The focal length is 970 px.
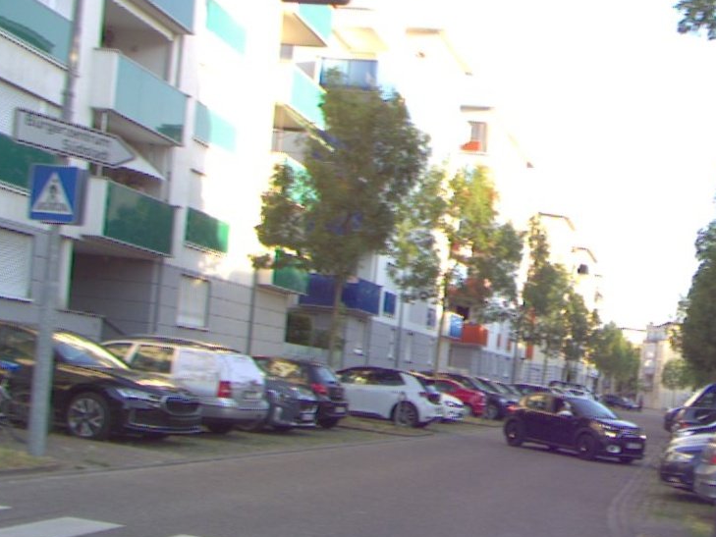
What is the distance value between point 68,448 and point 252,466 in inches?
89.2

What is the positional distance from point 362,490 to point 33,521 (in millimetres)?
5021

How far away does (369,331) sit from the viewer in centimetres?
4325

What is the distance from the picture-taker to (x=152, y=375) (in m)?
15.5

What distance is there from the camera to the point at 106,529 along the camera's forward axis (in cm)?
808

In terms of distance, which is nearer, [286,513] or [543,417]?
[286,513]

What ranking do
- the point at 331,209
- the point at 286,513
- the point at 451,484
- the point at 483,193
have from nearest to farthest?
1. the point at 286,513
2. the point at 451,484
3. the point at 331,209
4. the point at 483,193

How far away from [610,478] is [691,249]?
53.5ft

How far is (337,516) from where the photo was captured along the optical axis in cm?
988

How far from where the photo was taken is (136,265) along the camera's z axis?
27438 millimetres

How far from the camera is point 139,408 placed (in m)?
14.1

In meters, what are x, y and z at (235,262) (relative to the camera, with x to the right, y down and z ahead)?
(-3.57, -0.07, 31.29)

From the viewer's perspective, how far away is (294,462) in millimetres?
14684

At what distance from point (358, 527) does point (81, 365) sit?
676 centimetres

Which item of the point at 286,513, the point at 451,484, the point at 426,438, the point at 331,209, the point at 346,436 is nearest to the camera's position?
the point at 286,513

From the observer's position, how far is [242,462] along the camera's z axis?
46.0 ft

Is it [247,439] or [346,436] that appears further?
[346,436]

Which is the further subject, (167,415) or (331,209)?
(331,209)

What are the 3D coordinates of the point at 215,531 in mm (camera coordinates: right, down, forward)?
(-1179, 2133, 8369)

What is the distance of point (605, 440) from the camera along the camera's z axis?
71.9 ft

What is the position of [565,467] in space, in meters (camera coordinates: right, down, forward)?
(4.32, 4.02, 19.92)

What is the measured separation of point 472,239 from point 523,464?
15878mm

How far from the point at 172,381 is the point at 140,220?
1036cm
